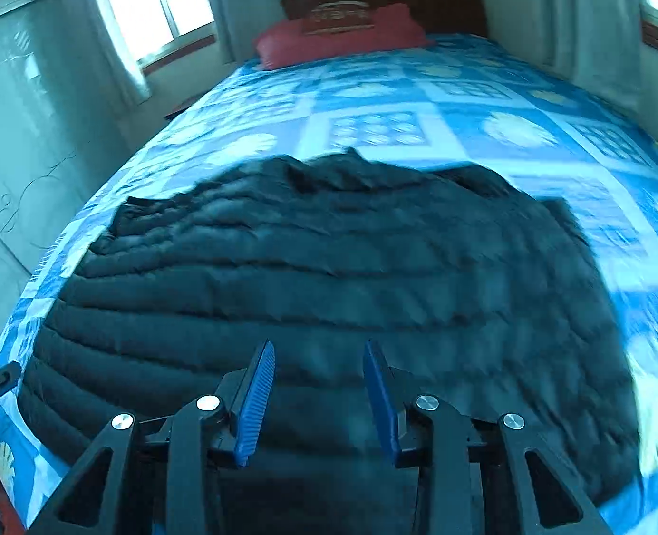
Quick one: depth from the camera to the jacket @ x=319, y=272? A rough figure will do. 20 centimetres
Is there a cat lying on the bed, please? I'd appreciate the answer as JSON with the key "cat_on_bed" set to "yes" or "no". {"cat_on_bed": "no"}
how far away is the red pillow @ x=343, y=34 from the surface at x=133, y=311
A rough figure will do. 141 centimetres
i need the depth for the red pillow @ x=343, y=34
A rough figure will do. 104 centimetres
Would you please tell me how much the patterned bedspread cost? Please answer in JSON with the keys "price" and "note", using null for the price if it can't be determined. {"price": null, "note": "The photo doesn't show what the bedspread cost, so I can't tell."}
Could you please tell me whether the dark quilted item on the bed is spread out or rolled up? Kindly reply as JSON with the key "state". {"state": "spread out"}
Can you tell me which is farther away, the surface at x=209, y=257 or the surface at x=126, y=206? The surface at x=126, y=206
